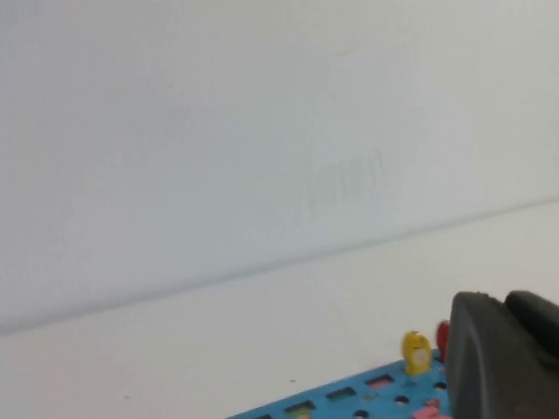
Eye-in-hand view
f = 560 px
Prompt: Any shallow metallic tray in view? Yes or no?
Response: no

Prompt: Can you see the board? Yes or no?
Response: yes

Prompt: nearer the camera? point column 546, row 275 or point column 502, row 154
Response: point column 546, row 275

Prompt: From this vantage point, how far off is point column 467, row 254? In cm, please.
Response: 79.2cm

